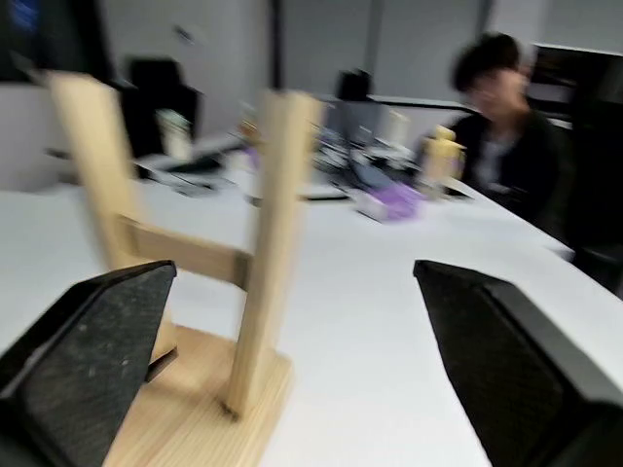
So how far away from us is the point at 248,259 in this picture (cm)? about 16.5 cm
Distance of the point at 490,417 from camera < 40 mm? no
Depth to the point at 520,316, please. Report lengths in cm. about 5.9 cm
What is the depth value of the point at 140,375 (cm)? about 7.9 cm
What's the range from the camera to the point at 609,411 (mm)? about 42 mm
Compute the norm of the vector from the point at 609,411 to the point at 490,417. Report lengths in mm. about 25 mm
